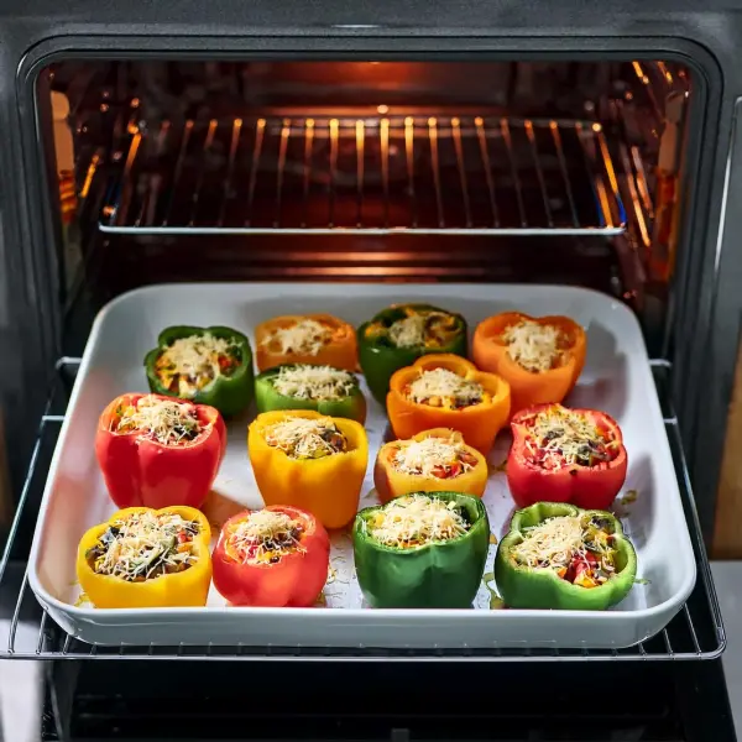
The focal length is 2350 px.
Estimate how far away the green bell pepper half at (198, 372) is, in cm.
173.2
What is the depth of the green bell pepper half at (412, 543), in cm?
153.0
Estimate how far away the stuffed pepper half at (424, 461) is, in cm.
160.9
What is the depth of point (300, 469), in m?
1.62
